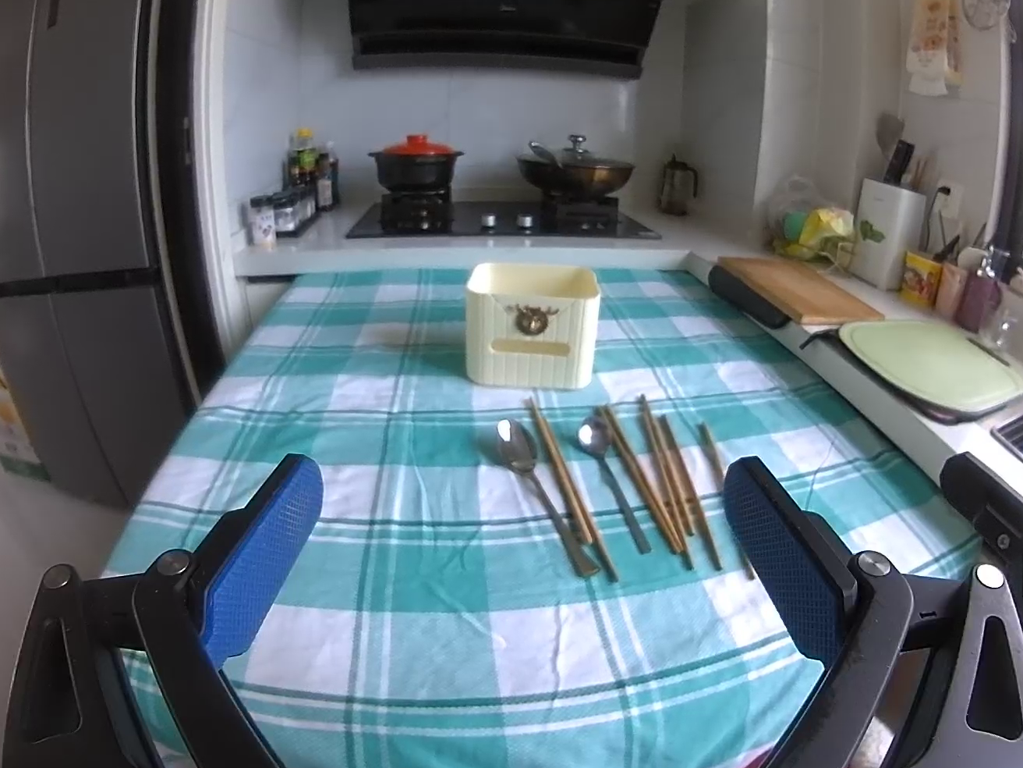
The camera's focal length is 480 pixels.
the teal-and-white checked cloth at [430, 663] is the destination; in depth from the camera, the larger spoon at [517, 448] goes closer
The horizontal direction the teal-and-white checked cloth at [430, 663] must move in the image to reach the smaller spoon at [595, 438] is right.
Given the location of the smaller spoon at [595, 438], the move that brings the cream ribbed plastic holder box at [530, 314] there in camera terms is 67 millimetres to the right, 131 millimetres down and 71 millimetres back.
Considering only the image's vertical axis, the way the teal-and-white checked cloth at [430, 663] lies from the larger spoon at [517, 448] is down.
